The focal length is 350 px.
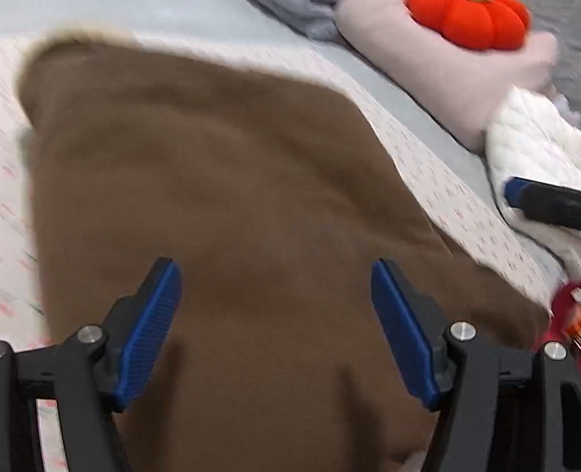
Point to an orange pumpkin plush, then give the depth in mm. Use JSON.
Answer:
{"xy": [468, 10], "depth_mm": 629}

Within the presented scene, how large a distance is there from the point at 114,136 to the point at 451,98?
0.678 meters

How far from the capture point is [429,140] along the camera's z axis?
63.6cm

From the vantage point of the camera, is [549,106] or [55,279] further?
[549,106]

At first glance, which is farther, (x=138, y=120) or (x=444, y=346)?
(x=138, y=120)

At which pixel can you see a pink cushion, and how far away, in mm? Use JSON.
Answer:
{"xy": [447, 62], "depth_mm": 636}

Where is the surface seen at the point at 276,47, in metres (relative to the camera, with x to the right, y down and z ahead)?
(-0.027, -0.408, 0.679)

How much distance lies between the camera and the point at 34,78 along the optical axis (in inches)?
8.00

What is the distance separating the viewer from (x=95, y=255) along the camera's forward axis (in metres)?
0.156

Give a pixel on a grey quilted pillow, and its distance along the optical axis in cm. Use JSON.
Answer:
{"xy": [545, 5], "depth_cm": 75.3}

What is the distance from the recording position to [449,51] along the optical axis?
0.641m

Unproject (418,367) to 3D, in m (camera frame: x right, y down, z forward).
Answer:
(0.031, 0.033, 0.078)

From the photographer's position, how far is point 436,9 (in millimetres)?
665

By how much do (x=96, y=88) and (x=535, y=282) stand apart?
59.6 cm

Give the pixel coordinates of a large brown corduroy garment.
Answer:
[232,225]

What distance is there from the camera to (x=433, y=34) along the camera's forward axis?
67.7 centimetres

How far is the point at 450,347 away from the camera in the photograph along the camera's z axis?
77 mm

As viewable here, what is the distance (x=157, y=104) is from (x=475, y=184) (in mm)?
577

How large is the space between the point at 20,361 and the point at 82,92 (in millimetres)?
191

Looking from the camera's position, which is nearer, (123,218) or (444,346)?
(444,346)

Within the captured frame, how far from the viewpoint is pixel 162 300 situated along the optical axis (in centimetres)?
9.8
